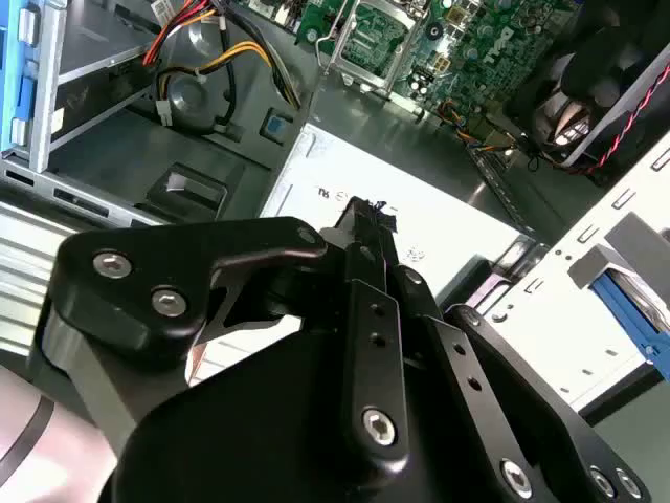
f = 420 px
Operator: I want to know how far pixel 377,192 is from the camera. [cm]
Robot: 20.8
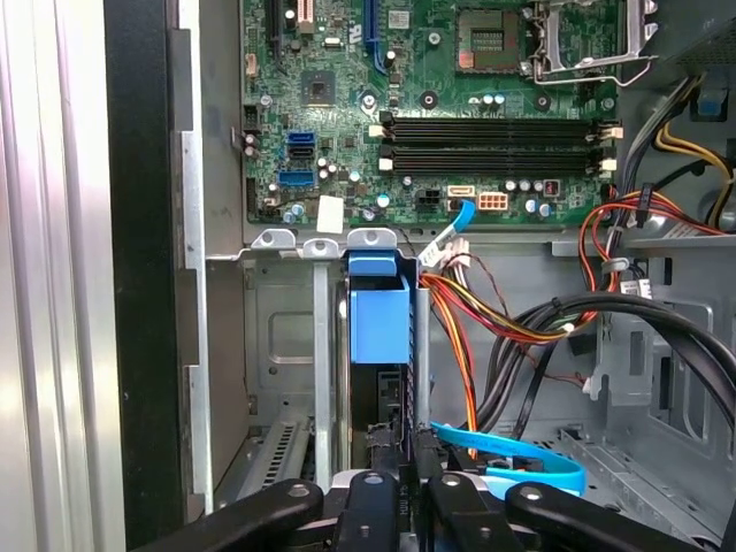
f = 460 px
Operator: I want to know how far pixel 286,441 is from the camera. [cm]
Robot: 27.8
